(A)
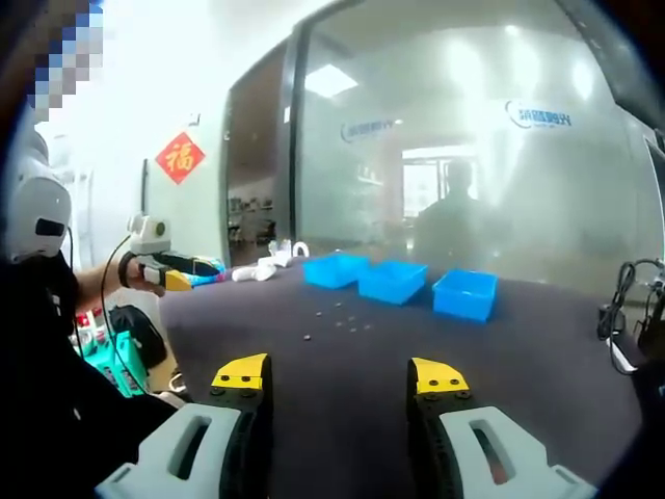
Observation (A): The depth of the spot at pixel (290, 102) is 90 cm.
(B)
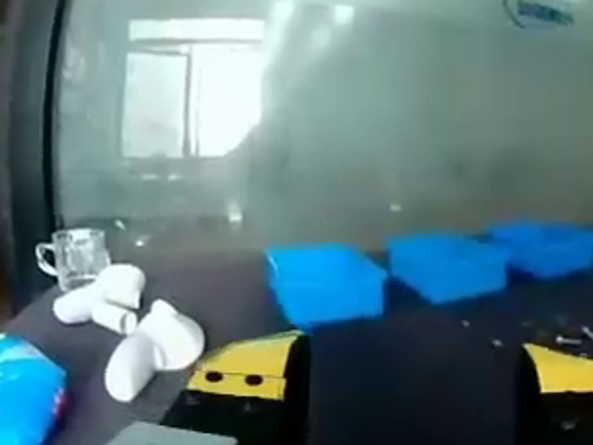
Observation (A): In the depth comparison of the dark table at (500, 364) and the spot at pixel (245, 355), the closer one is the dark table at (500, 364).
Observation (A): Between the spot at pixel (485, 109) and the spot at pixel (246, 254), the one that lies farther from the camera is the spot at pixel (246, 254).
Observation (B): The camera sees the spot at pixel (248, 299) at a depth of 56 cm.
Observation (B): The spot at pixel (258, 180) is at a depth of 74 cm.
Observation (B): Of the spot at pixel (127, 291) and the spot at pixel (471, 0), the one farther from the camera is the spot at pixel (471, 0).
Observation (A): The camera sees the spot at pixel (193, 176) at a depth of 136 cm.
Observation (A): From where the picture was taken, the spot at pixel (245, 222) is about 157 cm away.
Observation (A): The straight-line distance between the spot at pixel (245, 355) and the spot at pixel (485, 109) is 85 cm.
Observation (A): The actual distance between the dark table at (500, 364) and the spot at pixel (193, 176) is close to 196 cm.
